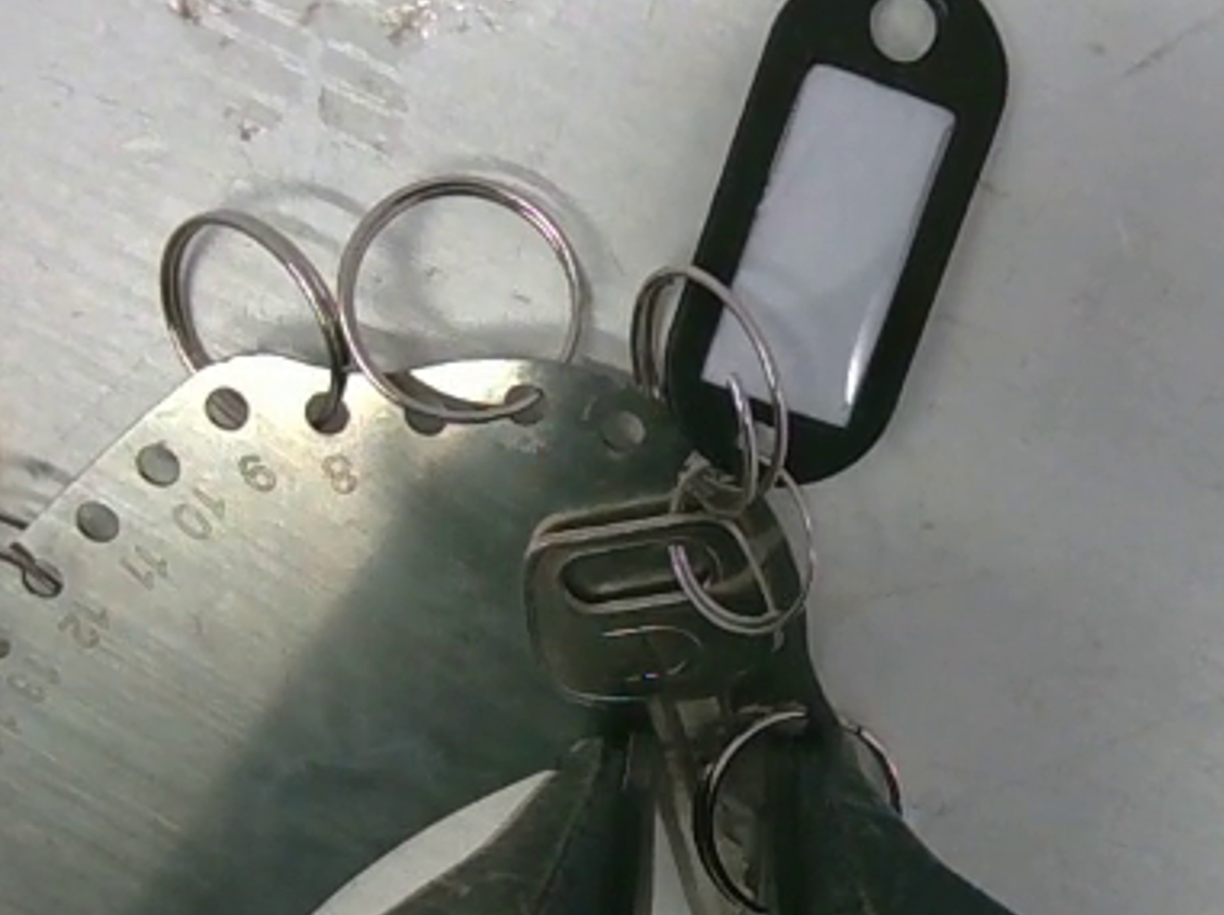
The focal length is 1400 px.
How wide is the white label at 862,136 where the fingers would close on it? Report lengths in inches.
The breadth of the white label at 862,136 is about 0.6 inches.
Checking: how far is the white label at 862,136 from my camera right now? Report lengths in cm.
The white label at 862,136 is at a depth of 12.8 centimetres.
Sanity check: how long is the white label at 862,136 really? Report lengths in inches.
The overall length of the white label at 862,136 works out to 1.1 inches.
